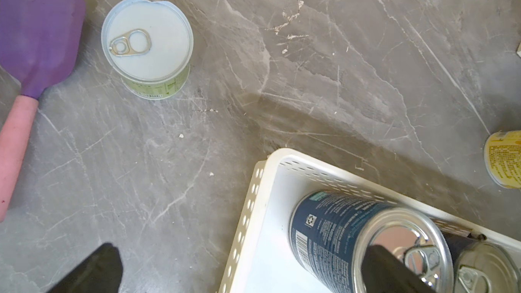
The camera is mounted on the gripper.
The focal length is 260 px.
How far do you have to raise or lower the gripper, in its own frame, to point straight at the green-labelled short can at <147, 47> (cm)?
Answer:
Approximately 3.6 centimeters up.
In this wrist-cam shot, is the green-labelled short can at <147, 47> right of the fingers? True or false?
Answer:
false
Tell me the distance between the camera and the green-labelled short can at <147, 47>. In cm, please.
Answer:
Depth: 22.1 centimeters.
